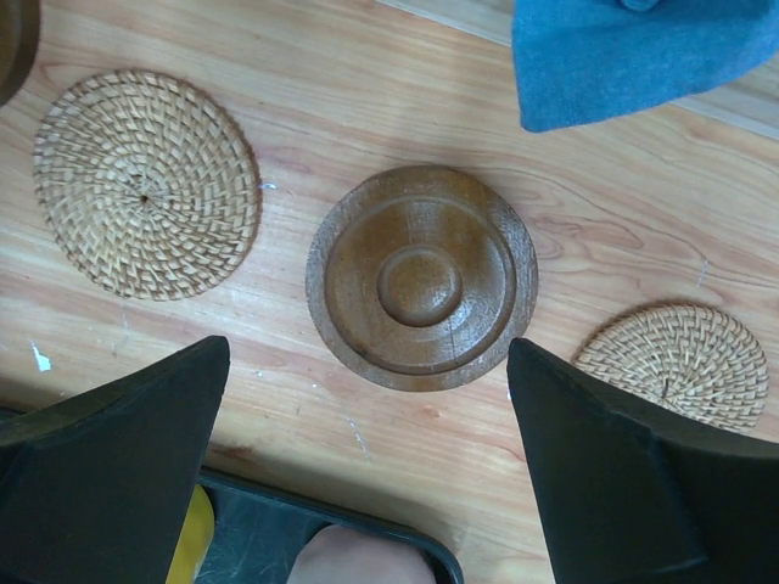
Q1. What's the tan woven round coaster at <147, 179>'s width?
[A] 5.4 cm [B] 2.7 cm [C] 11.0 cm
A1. C

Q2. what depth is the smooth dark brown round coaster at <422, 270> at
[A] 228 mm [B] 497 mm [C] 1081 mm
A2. A

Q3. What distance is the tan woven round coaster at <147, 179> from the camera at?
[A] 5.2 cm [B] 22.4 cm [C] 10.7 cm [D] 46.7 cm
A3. B

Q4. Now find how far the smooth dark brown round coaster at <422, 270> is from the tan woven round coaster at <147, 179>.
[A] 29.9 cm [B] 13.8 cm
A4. B

